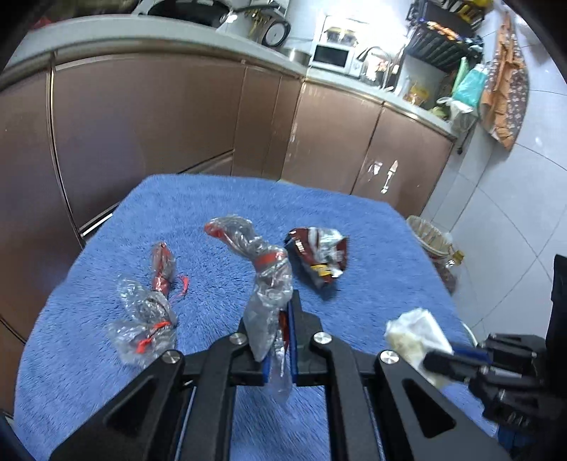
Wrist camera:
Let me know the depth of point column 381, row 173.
1088 mm
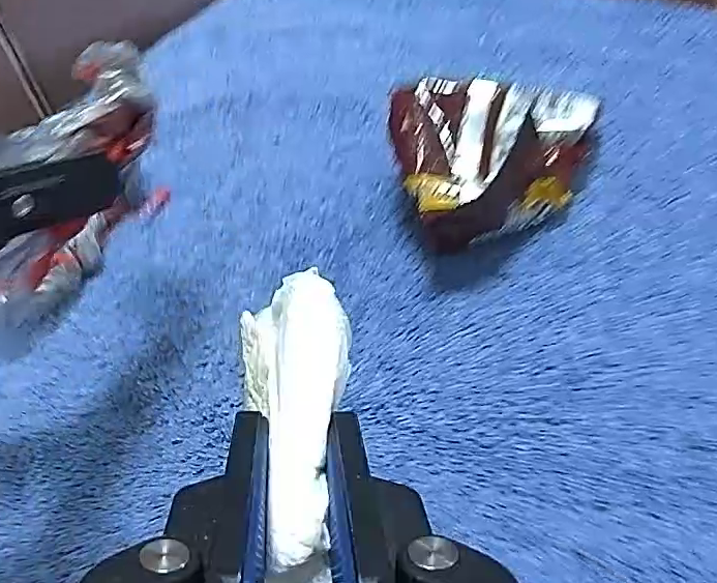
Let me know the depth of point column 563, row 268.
237 mm
